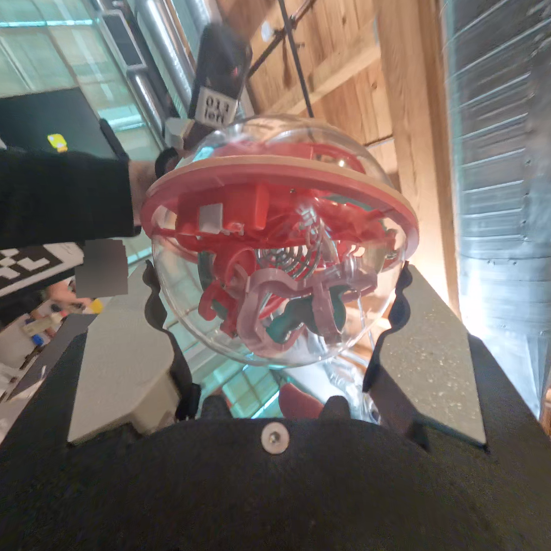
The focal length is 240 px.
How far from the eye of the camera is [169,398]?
0.067 metres

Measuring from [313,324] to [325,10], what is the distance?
2861 mm

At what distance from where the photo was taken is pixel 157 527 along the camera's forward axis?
0.039 m

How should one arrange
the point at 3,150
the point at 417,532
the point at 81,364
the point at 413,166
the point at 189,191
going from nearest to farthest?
the point at 417,532
the point at 81,364
the point at 189,191
the point at 3,150
the point at 413,166

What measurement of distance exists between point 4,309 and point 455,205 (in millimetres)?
2710

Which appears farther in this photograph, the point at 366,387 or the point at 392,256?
the point at 392,256

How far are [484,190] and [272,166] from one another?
1.367 metres

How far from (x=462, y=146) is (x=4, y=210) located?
4.705 ft

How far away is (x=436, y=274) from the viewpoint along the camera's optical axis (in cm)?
169.8

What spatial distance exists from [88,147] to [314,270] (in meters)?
4.060

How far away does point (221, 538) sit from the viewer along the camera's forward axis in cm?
3.8

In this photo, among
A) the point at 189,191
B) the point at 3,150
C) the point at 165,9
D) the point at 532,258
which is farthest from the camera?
the point at 165,9

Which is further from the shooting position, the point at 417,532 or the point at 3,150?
the point at 3,150

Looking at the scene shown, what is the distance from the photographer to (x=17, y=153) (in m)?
0.265

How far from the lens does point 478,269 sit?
47.32 inches

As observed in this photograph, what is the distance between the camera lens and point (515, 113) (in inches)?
33.61

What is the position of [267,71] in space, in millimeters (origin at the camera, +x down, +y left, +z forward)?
(-2280, 88, 2639)

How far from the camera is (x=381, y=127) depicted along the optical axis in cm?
202.5

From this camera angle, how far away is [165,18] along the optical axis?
2654 millimetres

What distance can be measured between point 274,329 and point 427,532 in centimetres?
8.5

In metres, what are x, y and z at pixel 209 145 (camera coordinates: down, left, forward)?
(-0.065, 0.033, 0.119)

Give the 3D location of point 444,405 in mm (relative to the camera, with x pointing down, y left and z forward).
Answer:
(33, -43, 59)
